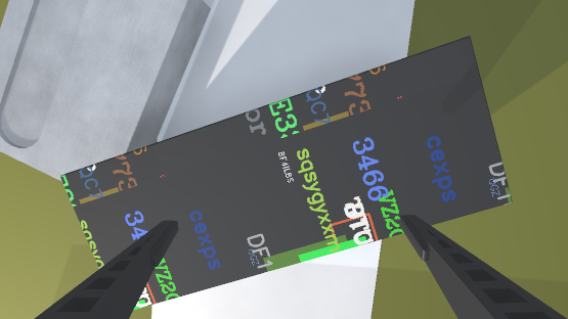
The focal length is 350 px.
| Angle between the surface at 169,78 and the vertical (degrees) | 0 |
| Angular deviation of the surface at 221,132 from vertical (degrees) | 90 |
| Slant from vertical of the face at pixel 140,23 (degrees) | 90 |
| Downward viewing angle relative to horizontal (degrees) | 80 |
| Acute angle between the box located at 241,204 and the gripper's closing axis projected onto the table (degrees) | 17 |
